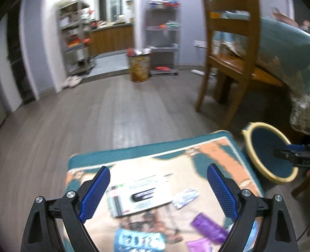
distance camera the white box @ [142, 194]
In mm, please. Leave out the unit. 241
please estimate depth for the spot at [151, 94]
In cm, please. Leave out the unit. 107.6
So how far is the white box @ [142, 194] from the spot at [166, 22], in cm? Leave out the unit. 153.2
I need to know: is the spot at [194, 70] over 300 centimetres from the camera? nope
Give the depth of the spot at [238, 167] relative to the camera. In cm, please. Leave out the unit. 28.9
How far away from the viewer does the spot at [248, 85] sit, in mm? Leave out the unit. 401
